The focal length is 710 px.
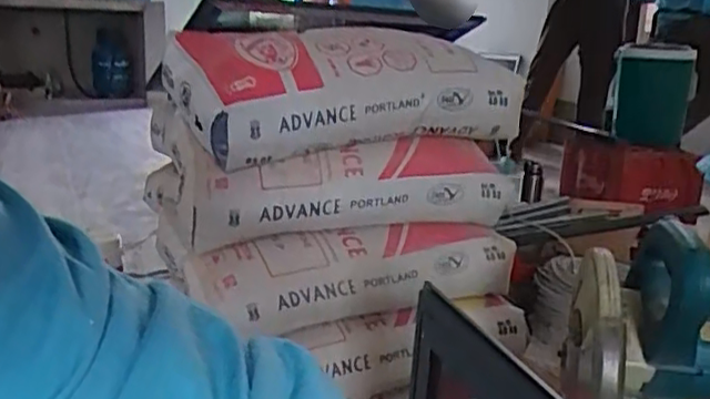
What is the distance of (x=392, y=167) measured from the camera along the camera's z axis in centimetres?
119.3

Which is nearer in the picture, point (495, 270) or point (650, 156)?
point (495, 270)

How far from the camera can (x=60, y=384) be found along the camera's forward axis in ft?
0.68

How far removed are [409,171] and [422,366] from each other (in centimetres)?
64.4

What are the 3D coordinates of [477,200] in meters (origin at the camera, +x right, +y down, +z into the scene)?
(0.213, 0.001, 1.226)

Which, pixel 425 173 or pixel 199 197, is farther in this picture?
pixel 425 173

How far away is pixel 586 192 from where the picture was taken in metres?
2.81

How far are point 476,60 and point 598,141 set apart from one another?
1577 mm

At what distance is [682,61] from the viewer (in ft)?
8.72

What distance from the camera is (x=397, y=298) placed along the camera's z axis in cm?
113.3

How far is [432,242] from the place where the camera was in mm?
1224

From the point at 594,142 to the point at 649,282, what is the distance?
187.7 centimetres

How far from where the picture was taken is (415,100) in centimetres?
112.8

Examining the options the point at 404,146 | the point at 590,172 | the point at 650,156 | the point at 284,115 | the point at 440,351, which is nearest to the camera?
the point at 440,351

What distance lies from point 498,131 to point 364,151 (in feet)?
0.90

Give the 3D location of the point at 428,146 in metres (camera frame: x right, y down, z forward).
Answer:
(0.125, -0.089, 1.196)

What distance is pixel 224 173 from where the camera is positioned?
3.482ft

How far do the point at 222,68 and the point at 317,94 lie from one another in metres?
0.17

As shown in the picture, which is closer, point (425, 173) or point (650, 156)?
point (425, 173)

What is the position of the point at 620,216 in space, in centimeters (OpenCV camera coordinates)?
(82.8, 5.4, 219.6)

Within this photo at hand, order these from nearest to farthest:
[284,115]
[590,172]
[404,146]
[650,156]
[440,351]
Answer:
[440,351] < [284,115] < [404,146] < [650,156] < [590,172]

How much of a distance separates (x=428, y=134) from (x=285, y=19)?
0.33m

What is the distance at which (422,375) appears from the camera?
59.5cm
